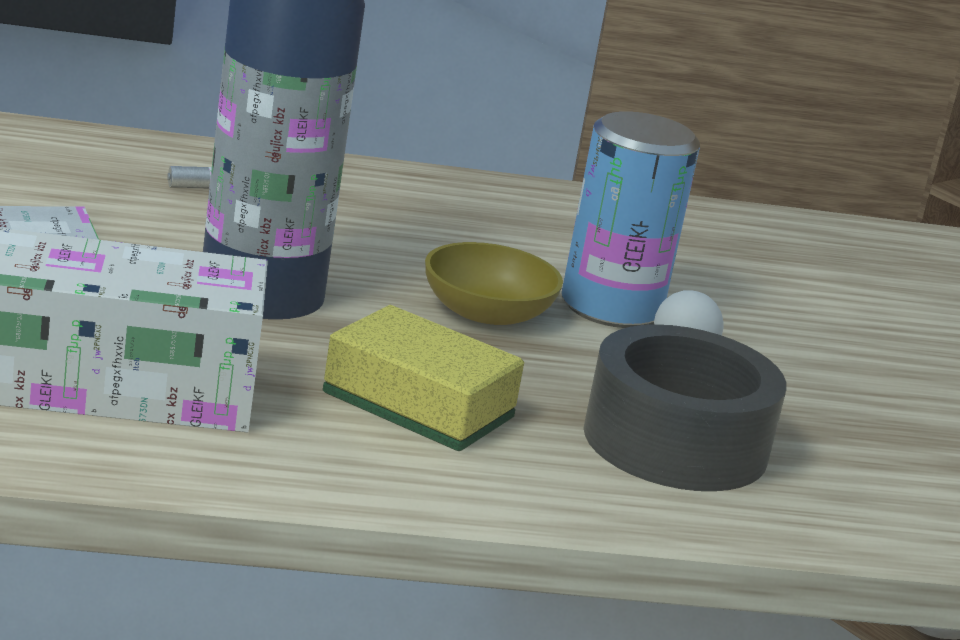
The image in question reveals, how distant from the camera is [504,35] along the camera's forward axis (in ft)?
15.56

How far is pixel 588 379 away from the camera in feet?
3.75

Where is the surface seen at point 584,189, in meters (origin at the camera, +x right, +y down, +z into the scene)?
(0.064, -0.080, 1.200)

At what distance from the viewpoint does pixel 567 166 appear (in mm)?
3965

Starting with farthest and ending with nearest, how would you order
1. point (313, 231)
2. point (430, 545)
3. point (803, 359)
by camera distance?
point (803, 359) → point (313, 231) → point (430, 545)

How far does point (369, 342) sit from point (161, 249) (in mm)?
122

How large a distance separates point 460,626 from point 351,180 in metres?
1.13

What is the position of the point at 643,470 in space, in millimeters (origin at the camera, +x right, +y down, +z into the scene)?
(87, 80, 1039)

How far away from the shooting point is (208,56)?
4.24 metres

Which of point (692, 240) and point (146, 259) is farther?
point (692, 240)

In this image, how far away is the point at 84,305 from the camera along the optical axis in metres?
0.98

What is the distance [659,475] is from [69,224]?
411 mm

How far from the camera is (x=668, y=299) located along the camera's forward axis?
1.18 m

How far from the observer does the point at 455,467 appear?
102.1 centimetres

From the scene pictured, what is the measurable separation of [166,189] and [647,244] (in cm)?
33.4

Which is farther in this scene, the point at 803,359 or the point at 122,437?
the point at 803,359

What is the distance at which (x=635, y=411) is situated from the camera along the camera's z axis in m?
1.03
